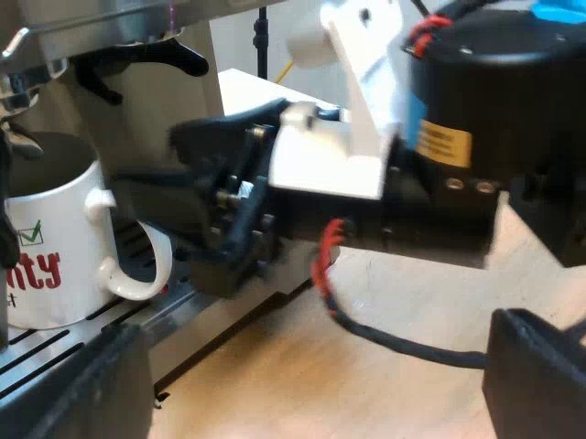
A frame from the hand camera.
Q: How far is it from point (52, 37) over to point (363, 18)? Give it in m.
A: 0.131 metres
Q: Depth-wise, which is further back, point (501, 132) or point (37, 299)?
A: point (37, 299)
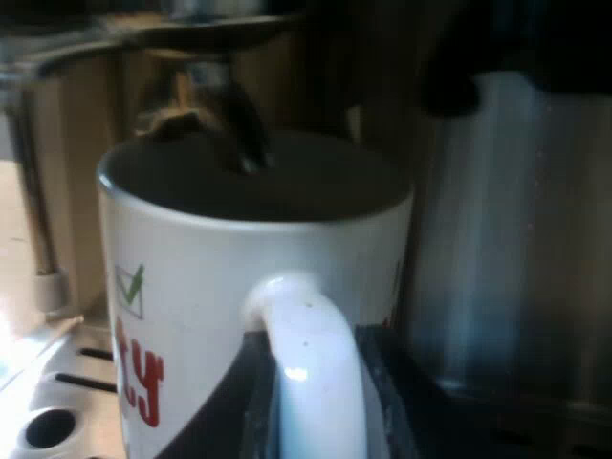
Q: How far is it from point (573, 431) over to point (209, 382)? Give it in m.
A: 0.130 metres
Q: Depth-wise, which is further back, point (209, 382) or point (36, 345)?
A: point (36, 345)
